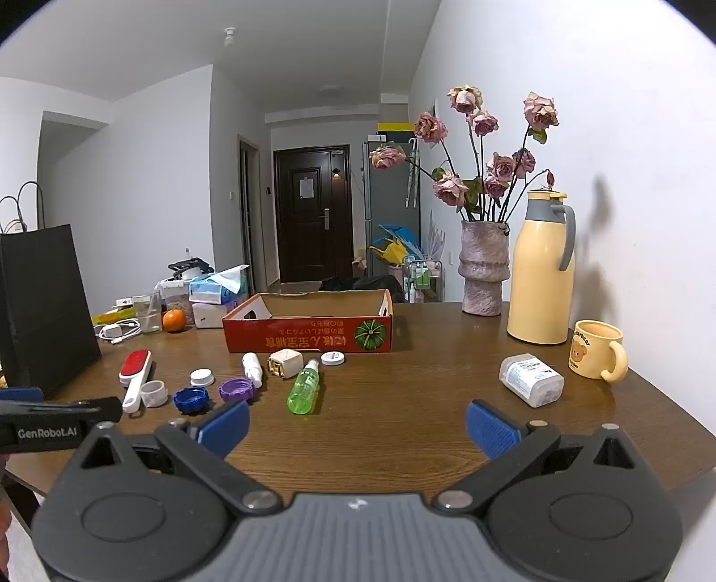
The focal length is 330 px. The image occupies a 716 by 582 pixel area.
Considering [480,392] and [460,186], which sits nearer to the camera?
[480,392]

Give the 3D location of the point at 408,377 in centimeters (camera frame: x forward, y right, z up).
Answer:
(52.4, 7.8, -8.7)

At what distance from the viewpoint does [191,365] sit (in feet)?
1.912

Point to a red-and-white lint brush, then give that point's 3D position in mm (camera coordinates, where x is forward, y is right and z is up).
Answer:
[134,378], at (476, -391, -97)

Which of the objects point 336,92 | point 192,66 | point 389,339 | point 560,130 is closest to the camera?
point 389,339

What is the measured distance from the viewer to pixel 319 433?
394mm

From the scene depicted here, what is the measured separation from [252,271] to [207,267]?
3427 millimetres

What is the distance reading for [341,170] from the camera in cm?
469.2

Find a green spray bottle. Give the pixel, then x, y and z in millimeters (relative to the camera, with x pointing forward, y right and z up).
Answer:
(304, 387), at (446, -75, -88)

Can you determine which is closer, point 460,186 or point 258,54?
point 460,186

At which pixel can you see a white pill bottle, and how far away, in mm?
[532, 380], 406 mm

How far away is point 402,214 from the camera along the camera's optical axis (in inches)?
128.51

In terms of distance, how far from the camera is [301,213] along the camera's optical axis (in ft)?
16.029

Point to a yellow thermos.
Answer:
(540,278)

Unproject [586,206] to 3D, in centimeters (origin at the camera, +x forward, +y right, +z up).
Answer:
(66.0, 57.1, 29.4)

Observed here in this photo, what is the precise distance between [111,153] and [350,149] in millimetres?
3385

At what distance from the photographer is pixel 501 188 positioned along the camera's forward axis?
0.643 metres

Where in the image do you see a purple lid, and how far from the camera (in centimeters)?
[236, 389], 48.4 centimeters

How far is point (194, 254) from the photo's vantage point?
287.3cm

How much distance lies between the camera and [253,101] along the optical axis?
11.854 feet

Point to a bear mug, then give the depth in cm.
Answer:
[598,355], 44.6 cm

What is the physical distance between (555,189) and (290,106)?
4.516 meters

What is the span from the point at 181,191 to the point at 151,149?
0.639 m
